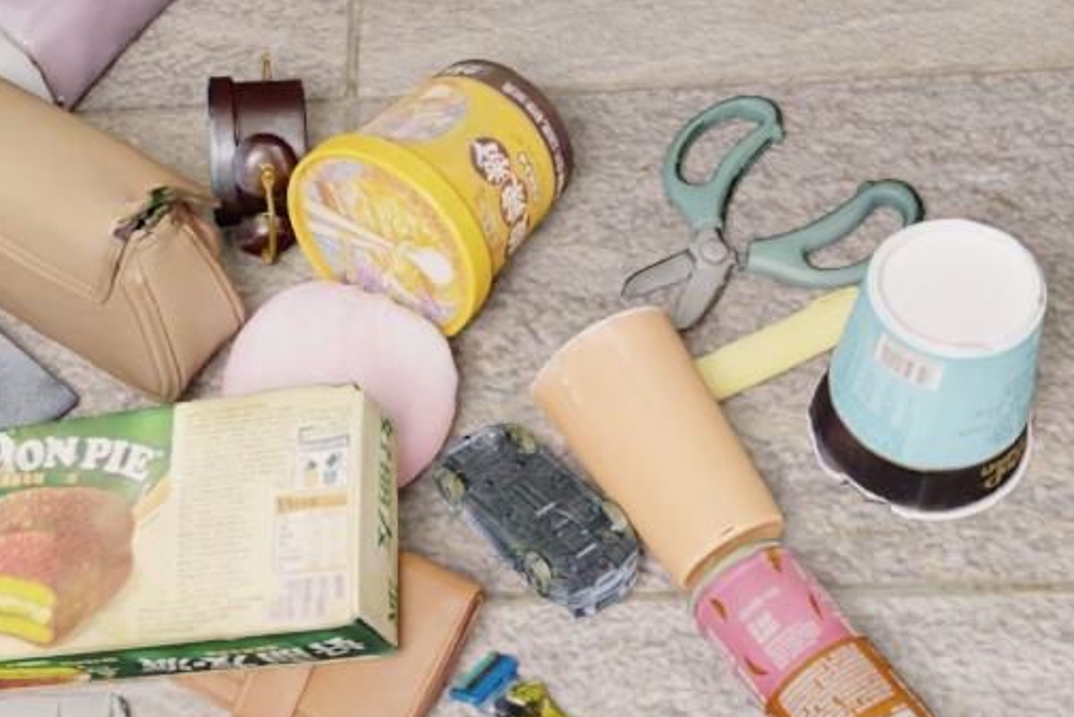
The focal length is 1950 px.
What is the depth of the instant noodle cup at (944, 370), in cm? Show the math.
Edges: (930, 220), (930, 520)
Actual size ≈ 14.2 cm
Size in pixels = 520 - 220 = 300 px
Distance = focal length · actual size / size in pixels = 1950 · 14.2 / 300 = 92.3 cm
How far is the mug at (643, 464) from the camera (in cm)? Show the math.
Edges: (582, 330), (717, 560)
Actual size ≈ 12.8 cm
Size in pixels = √((717 - 582)² + (560 - 330)²) = 267 px
Distance = focal length · actual size / size in pixels = 1950 · 12.8 / 267 = 93.5 cm
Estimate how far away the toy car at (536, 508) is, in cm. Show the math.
Edges: (465, 435), (625, 596)
Actual size ≈ 11.0 cm
Size in pixels = √((625 - 465)² + (596 - 435)²) = 227 px
Distance = focal length · actual size / size in pixels = 1950 · 11.0 / 227 = 94.5 cm
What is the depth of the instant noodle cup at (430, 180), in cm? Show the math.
Edges: (505, 66), (351, 285)
Actual size ≈ 14.1 cm
Size in pixels = √((505 - 351)² + (285 - 66)²) = 268 px
Distance = focal length · actual size / size in pixels = 1950 · 14.1 / 268 = 102.6 cm
